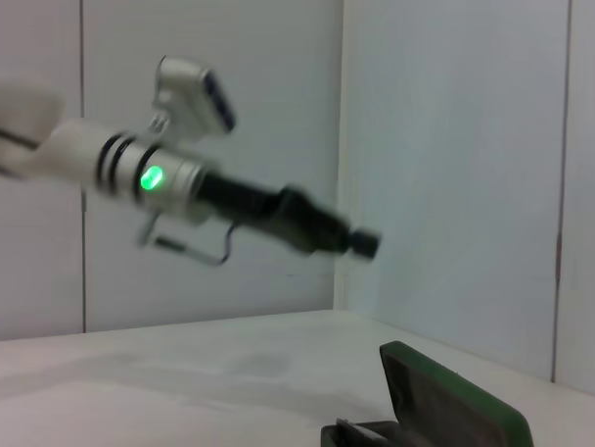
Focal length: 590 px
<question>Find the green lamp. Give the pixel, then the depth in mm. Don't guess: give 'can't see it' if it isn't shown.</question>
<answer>column 152, row 177, 442 millimeters</answer>
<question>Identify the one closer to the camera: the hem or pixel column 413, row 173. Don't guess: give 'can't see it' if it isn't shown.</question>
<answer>can't see it</answer>
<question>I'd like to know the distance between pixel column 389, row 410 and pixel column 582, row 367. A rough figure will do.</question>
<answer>193 millimeters</answer>
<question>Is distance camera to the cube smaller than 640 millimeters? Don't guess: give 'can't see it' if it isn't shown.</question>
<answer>can't see it</answer>
